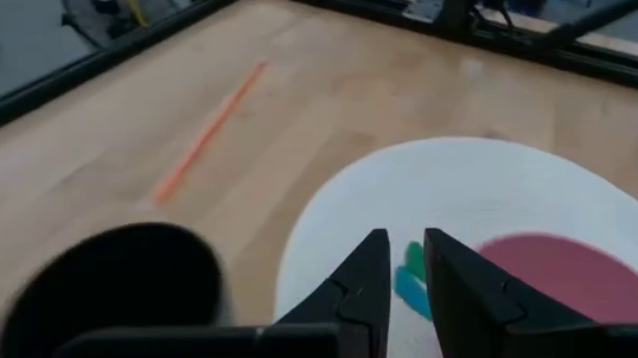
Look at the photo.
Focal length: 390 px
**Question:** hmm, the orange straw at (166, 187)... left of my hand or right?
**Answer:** left

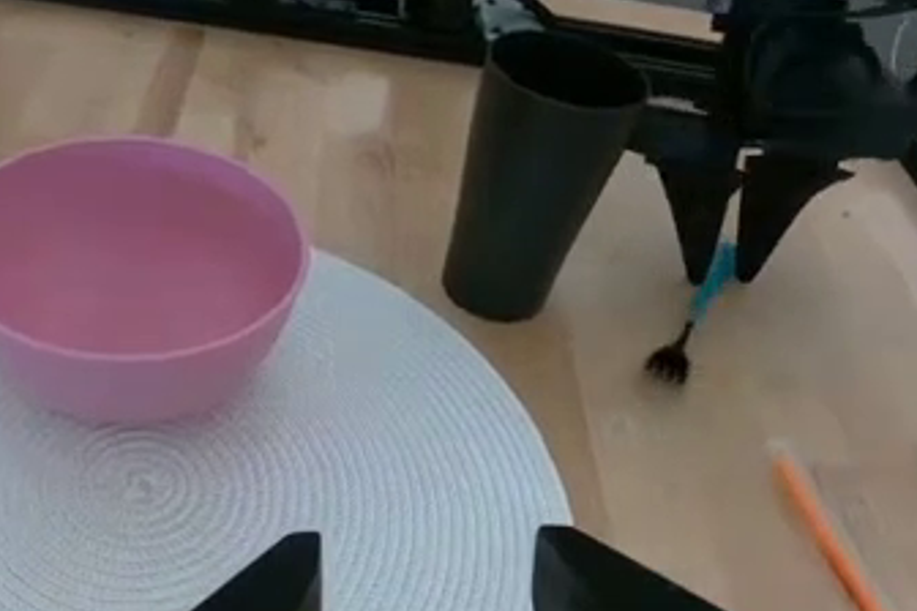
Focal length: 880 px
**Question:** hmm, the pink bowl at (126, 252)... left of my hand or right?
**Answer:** left

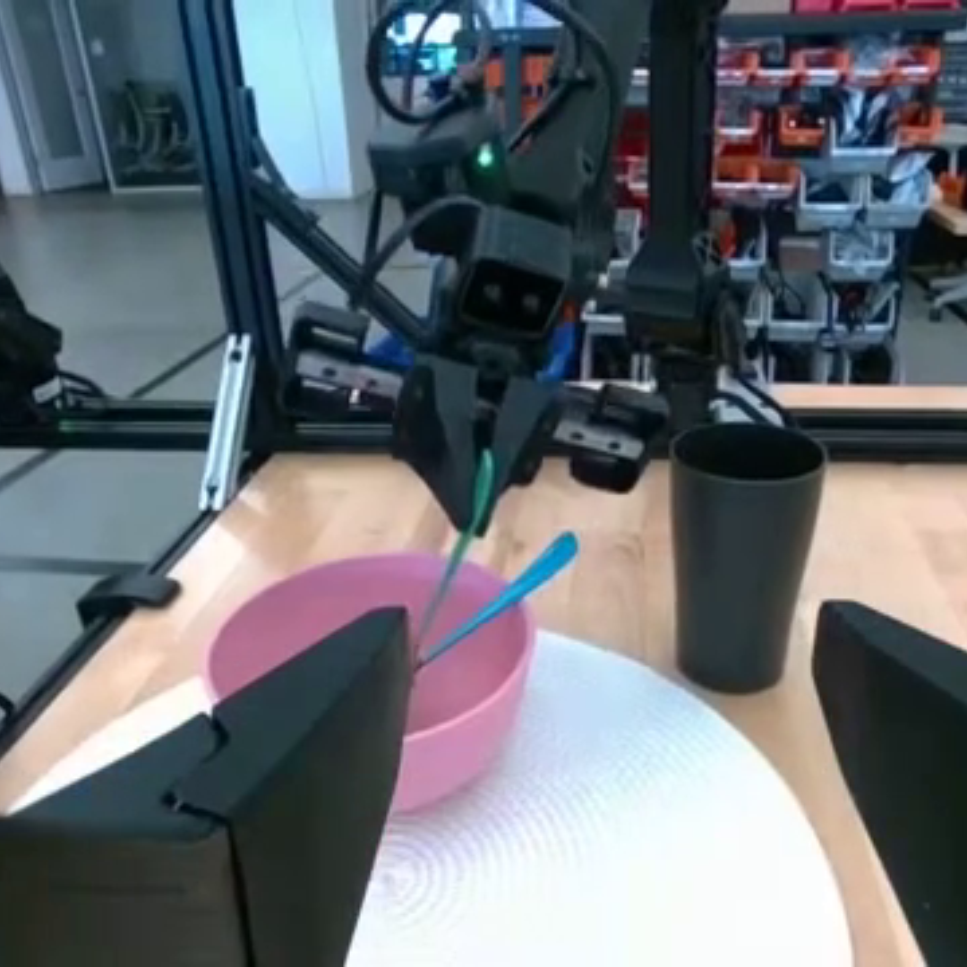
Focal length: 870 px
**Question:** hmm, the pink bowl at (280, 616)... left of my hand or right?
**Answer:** left

